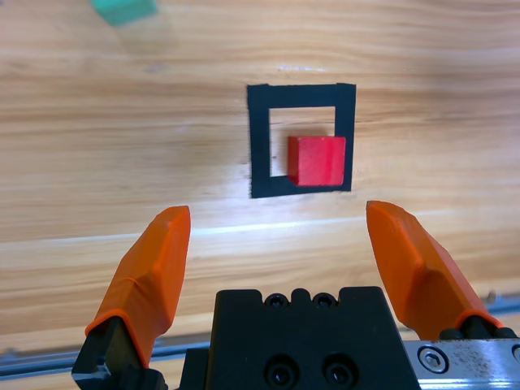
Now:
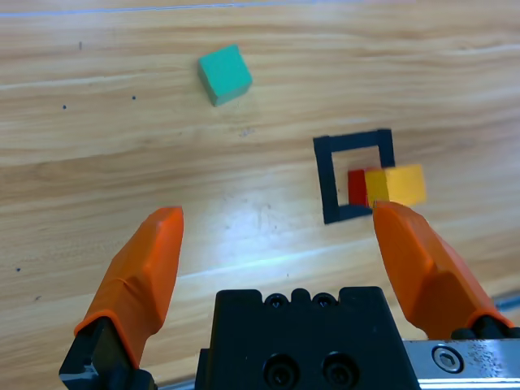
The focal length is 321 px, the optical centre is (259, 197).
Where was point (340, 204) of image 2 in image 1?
[273, 174]
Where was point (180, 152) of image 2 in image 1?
[65, 85]
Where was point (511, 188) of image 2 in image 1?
[501, 181]
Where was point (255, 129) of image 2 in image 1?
[168, 65]
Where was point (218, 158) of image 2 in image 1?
[116, 98]
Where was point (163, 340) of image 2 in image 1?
[43, 307]
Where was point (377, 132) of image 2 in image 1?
[336, 88]
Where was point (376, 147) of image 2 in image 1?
[332, 108]
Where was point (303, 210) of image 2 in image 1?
[224, 177]
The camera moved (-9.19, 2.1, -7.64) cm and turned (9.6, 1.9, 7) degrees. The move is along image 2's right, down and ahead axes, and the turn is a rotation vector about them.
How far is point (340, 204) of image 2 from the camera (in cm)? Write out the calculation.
In image 1: (273, 174)
Lens distortion: small
Corrected for the turn = (273, 174) rotated by (-9.6, -1.9, -7) degrees = (263, 227)
Shift in x = 263 - 340 = -77 px
Pixels from centre = 263 - 259 = 4 px
Depth = (focal length × move right - pixels from centre × move ahead) / shift = (321 × (-9.19) - 4 × (-7.64)) / (-77) = (-2949.99 - (-30.56)) / (-77) = -2919.43 / (-77) = 37.9 cm
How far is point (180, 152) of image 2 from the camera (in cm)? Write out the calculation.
In image 1: (65, 85)
Lens distortion: small
Corrected for the turn = (65, 85) rotated by (-9.6, -1.9, -7) degrees = (49, 165)
Shift in x = 49 - 180 = -131 px
Pixels from centre = 49 - 259 = -210 px
Depth = (focal length × move right - pixels from centre × move ahead) / shift = (321 × (-9.19) - (-210) × (-7.64)) / (-131) = (-2949.99 - 1604.4) / (-131) = -4554.39 / (-131) = 34.8 cm
